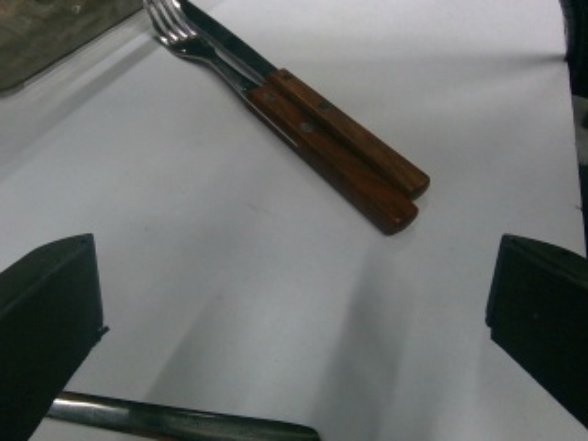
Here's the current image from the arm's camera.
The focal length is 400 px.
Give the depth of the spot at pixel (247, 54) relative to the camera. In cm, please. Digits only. 22
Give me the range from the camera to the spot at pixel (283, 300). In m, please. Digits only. 0.14
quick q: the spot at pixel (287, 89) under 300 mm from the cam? yes
